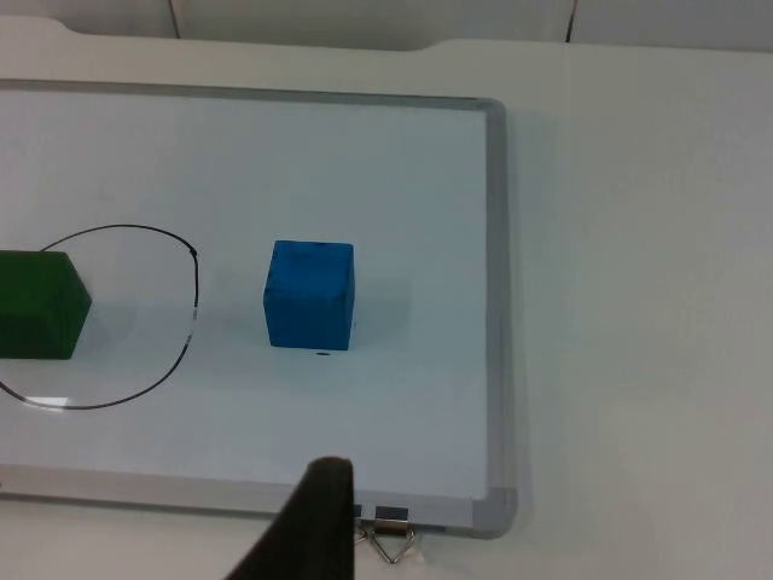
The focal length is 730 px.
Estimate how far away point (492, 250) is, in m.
0.521
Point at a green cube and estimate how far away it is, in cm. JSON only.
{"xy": [42, 305], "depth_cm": 43.3}
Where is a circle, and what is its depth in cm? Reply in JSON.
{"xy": [192, 317], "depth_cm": 48.7}
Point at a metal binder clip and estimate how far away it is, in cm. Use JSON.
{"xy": [391, 534], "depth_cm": 39.3}
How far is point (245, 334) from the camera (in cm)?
47.7
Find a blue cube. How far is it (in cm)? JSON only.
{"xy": [311, 295], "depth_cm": 43.1}
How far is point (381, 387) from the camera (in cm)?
44.8
